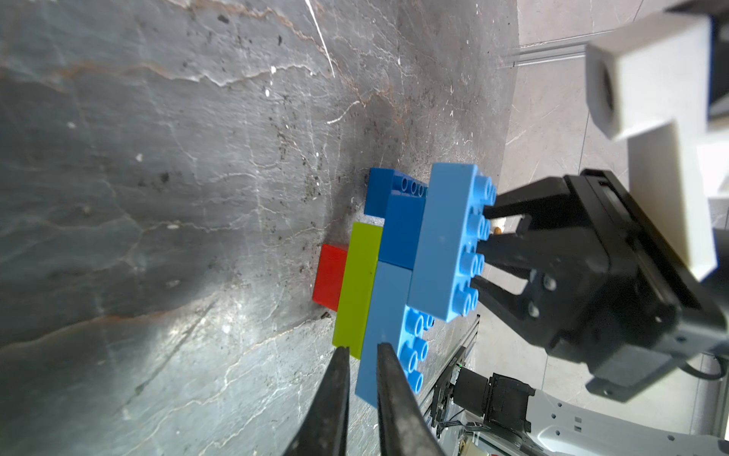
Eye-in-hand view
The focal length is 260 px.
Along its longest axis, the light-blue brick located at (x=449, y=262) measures 0.062 m.
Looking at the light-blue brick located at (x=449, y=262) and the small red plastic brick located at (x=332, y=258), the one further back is the small red plastic brick.
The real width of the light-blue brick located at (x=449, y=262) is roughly 0.026 m.
